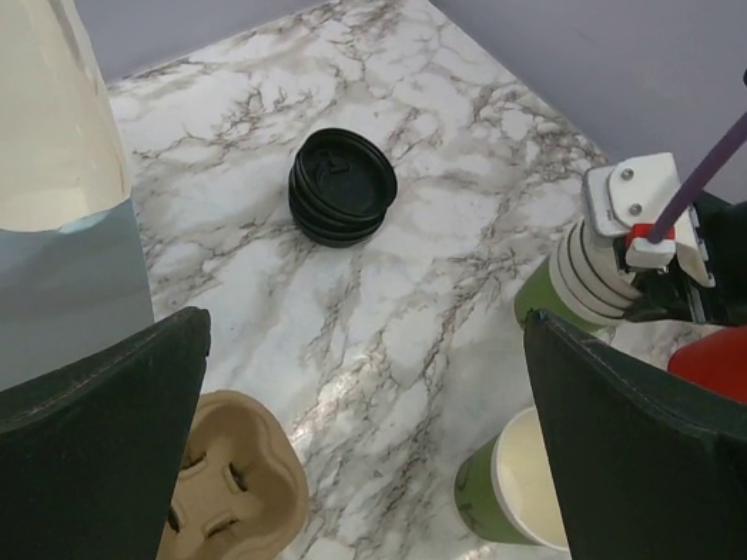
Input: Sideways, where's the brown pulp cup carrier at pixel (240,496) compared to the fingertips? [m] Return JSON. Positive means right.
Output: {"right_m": -0.091}
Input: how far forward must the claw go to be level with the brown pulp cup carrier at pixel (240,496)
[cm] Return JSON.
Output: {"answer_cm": 2.9}
